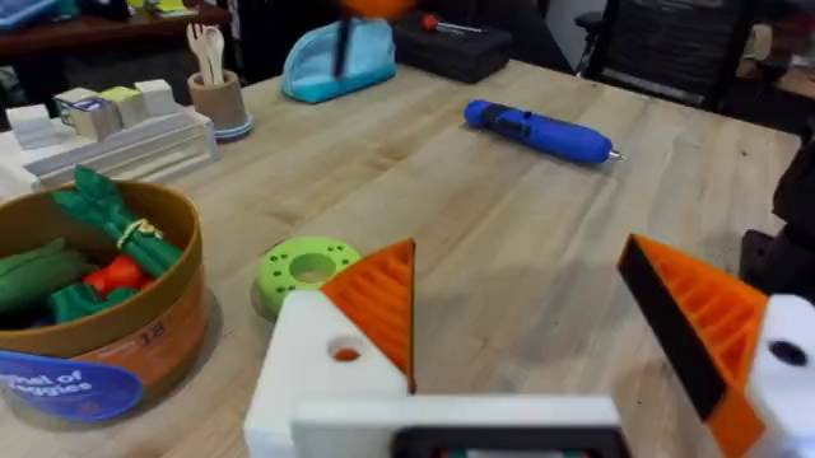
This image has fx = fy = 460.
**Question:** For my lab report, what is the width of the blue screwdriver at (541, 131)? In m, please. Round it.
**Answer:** 0.05 metres

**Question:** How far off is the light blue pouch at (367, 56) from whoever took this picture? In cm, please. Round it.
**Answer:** 75 centimetres

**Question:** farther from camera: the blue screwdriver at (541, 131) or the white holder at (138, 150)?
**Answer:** the blue screwdriver

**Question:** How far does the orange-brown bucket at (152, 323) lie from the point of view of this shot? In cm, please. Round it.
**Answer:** 26 centimetres

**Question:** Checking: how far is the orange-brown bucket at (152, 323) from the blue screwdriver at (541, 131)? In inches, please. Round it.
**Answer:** 20 inches

